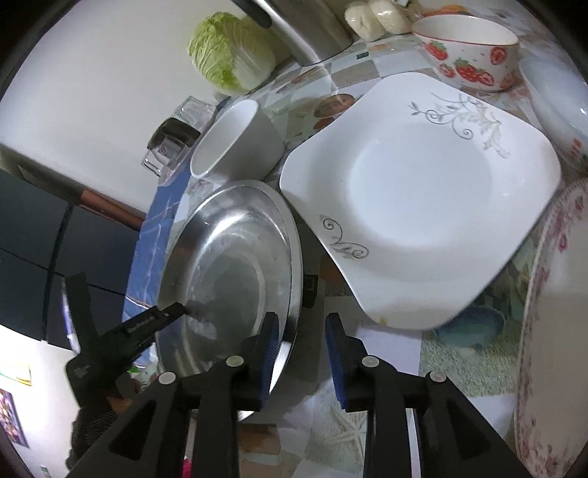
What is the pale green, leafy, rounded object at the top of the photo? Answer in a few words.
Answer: A cabbage
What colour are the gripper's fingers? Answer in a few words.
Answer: Black
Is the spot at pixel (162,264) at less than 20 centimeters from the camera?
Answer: No
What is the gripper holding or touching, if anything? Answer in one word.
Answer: Pan
